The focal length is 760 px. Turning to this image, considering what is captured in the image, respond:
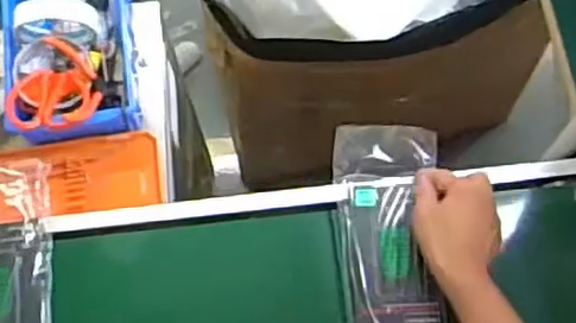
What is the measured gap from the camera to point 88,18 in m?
0.804

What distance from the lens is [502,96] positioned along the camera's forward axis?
1470 millimetres

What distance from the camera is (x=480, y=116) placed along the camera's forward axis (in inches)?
59.62

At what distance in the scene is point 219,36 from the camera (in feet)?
3.596

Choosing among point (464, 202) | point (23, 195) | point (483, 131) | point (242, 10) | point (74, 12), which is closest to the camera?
point (464, 202)

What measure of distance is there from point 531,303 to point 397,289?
199 mm

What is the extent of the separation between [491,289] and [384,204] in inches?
5.56

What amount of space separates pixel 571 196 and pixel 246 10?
0.518 metres

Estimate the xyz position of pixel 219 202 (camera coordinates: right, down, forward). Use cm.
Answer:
(-6.6, 3.9, 73.7)

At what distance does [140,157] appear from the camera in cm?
81.0

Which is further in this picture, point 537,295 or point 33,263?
point 537,295

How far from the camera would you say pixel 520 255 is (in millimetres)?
801

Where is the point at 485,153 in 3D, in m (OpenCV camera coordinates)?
(0.396, -0.016, 1.528)

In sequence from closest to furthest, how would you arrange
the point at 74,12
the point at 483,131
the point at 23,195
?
the point at 23,195, the point at 74,12, the point at 483,131

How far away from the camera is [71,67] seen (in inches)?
31.48

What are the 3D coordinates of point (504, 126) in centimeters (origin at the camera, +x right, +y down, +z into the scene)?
(43.6, -7.1, 153.0)

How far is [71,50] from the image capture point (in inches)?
31.05

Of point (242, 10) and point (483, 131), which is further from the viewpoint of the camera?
point (483, 131)

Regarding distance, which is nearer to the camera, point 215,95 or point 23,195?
point 23,195

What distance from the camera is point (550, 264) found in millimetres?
766

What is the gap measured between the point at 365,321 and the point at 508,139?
895 mm

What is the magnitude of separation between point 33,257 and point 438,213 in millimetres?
362

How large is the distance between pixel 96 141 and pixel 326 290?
1.031ft
